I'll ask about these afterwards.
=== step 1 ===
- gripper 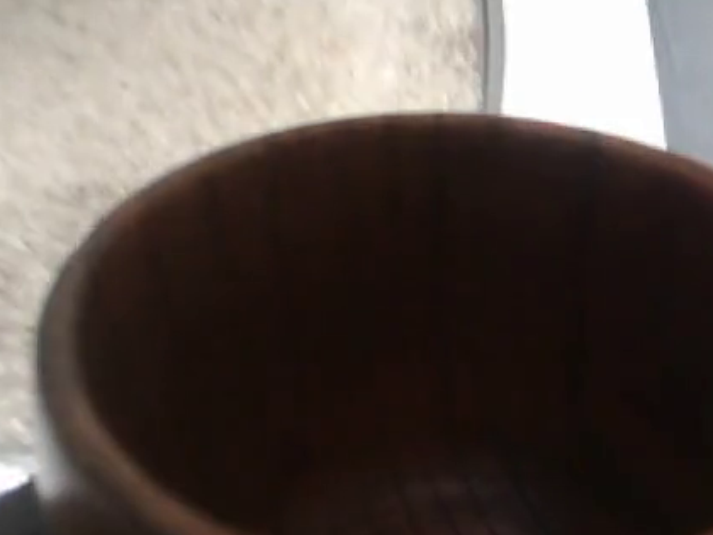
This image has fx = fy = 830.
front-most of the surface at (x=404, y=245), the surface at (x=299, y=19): the surface at (x=404, y=245)
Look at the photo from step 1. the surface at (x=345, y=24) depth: 24 cm
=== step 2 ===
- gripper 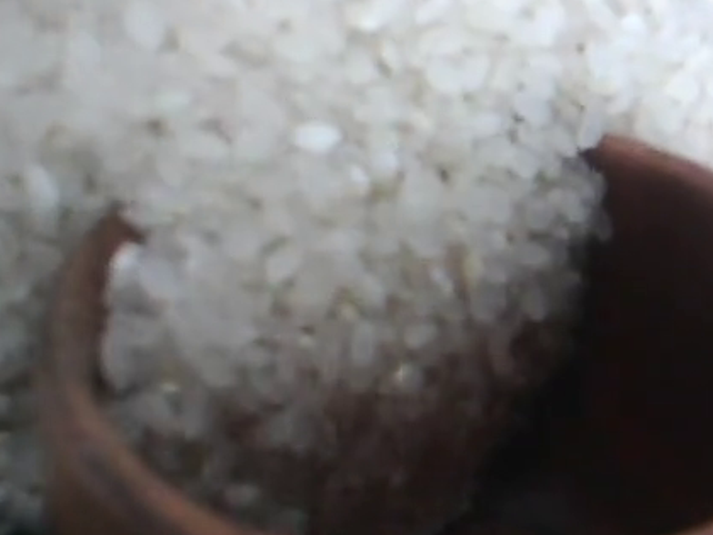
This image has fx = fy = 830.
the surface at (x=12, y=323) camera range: 8 cm
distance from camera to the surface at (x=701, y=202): 9 cm
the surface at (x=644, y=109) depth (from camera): 11 cm
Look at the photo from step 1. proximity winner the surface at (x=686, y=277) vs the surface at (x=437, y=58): the surface at (x=686, y=277)
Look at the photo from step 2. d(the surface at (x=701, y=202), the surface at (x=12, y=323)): 7 cm
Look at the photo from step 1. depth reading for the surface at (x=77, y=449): 7 cm
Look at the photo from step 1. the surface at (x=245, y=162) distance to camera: 10 cm
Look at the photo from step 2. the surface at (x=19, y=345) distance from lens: 8 cm
